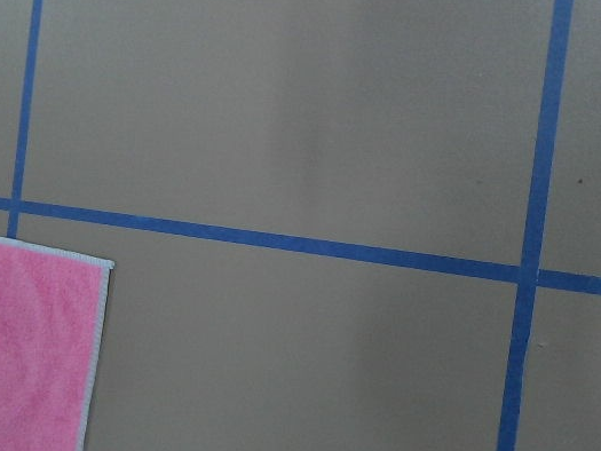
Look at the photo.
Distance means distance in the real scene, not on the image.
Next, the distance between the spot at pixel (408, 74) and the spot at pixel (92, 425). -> Roughly 34.3 centimeters.
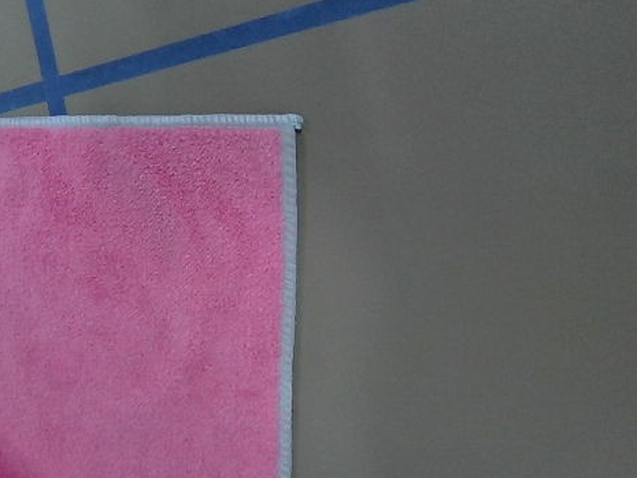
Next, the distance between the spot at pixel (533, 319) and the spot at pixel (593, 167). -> Roughly 6.3 centimeters.
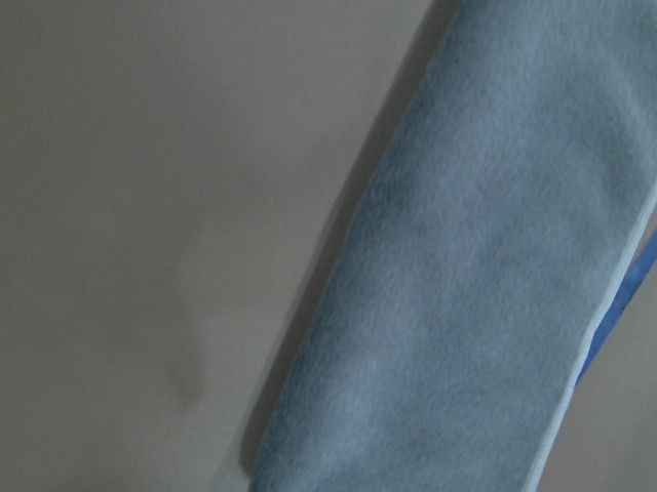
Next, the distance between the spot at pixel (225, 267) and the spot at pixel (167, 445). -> Roughly 7.0 centimeters.
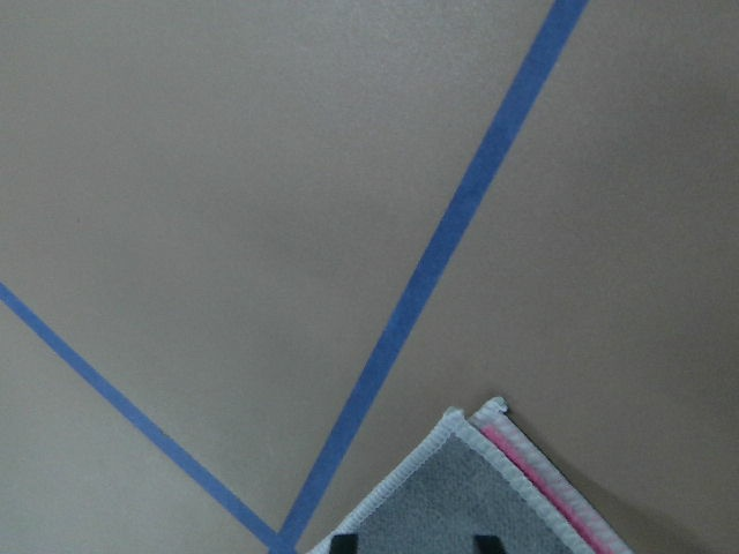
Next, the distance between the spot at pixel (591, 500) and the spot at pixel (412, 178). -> Roughly 13.2 centimeters.
